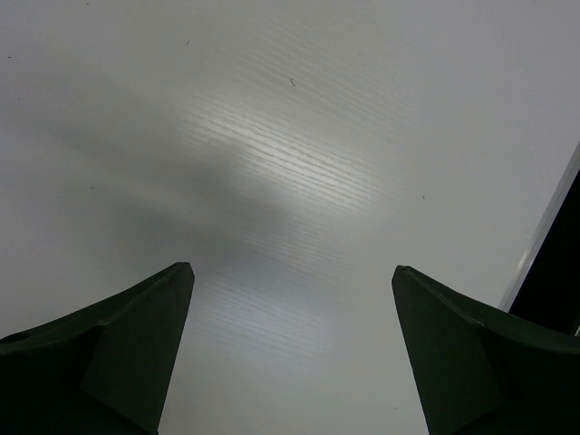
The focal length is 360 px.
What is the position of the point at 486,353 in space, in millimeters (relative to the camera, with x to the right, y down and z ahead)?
(41, 29, 77)

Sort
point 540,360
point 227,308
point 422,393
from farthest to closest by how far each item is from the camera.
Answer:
point 227,308
point 422,393
point 540,360

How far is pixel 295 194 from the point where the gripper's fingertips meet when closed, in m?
0.125

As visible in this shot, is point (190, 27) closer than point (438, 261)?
Yes

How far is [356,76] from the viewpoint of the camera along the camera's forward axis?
259 millimetres

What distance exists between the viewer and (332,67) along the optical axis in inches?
10.02

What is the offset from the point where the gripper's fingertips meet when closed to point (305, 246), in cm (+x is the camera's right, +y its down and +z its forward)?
(1.0, -0.2, 12.7)

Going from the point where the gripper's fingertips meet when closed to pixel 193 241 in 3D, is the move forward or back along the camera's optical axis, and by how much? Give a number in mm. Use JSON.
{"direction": "forward", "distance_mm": 110}

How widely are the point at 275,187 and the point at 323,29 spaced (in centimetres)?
11.5

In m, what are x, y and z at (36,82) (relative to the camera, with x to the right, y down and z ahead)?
(-0.164, -0.088, 0.222)

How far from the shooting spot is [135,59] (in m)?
0.230

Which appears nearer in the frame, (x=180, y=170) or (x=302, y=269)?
(x=180, y=170)

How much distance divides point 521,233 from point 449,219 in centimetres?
7.5

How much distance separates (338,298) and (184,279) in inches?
6.85

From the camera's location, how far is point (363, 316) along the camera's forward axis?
0.975 ft

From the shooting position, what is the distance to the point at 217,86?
0.243 meters

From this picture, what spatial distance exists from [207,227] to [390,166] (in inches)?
5.77

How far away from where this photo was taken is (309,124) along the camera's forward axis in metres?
0.259

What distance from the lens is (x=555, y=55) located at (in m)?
0.286

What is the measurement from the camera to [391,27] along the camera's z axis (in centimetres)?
25.7

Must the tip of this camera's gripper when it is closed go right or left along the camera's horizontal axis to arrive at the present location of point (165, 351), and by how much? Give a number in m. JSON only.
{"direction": "left", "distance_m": 0.041}

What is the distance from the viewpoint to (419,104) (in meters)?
0.272

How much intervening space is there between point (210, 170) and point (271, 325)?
0.129 meters

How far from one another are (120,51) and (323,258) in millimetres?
201

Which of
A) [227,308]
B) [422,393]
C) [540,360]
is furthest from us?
[227,308]

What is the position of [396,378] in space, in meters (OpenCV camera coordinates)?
(0.089, 0.139, 0.316)
